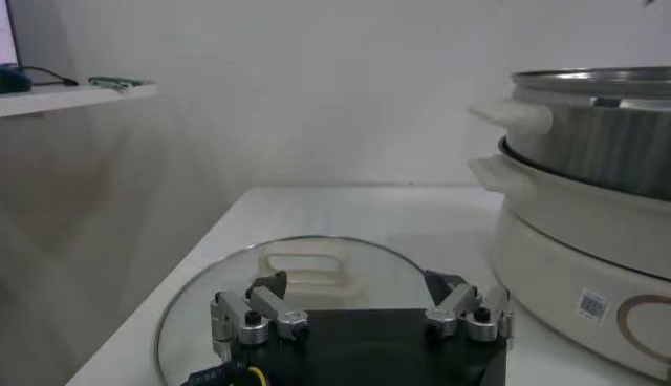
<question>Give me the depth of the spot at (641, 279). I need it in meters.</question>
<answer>0.240 m</answer>
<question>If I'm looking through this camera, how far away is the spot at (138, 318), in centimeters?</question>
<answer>35.2 cm</answer>
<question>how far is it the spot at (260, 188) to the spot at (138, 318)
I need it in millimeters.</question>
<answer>383 mm</answer>
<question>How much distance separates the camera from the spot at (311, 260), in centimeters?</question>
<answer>34.6 cm</answer>
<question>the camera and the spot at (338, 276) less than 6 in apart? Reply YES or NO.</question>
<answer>NO</answer>
